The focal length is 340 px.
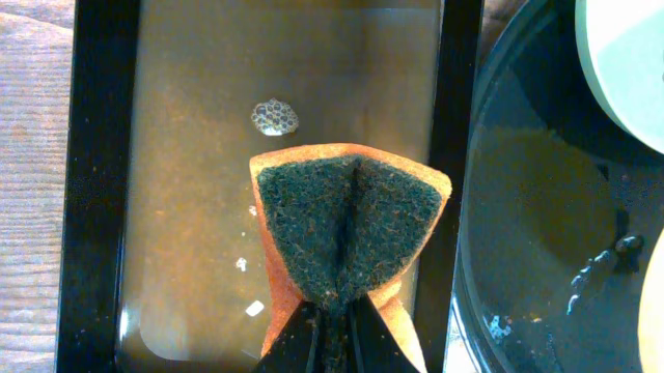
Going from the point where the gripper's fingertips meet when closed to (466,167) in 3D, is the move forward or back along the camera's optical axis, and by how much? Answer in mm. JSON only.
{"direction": "forward", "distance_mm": 68}

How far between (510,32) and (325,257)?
17.9 centimetres

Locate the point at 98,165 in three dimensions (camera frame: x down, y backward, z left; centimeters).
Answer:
(-1.1, -16.8, 11.9)

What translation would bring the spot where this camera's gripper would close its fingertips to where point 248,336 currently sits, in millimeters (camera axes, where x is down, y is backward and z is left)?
(55, -105, 51)

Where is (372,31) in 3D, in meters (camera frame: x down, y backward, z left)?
(-0.091, -0.195, -0.022)

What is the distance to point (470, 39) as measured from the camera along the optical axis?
16.7cm

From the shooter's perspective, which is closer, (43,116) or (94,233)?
(94,233)

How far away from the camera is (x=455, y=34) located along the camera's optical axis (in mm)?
182

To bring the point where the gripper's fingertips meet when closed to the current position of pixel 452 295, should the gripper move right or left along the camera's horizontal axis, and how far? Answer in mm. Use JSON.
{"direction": "right", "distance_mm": 59}

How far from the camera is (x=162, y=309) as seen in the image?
198 millimetres

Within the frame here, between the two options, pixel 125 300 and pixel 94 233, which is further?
pixel 125 300

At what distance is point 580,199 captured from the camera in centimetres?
20.4

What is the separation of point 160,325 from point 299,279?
16.1 cm

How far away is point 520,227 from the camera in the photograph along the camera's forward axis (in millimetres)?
203

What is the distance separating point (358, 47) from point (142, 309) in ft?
0.654

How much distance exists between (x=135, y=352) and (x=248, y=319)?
0.070m

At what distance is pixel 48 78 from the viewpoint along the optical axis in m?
0.190

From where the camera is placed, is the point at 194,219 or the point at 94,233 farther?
the point at 194,219

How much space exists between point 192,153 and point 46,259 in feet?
0.350

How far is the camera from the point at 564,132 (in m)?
0.201

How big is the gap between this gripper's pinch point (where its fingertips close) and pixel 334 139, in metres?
0.119

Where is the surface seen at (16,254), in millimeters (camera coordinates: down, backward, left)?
(39, -195, 186)

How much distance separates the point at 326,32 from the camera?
194 millimetres

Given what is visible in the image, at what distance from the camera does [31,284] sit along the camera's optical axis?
7.71 inches

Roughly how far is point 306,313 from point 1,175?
221 mm
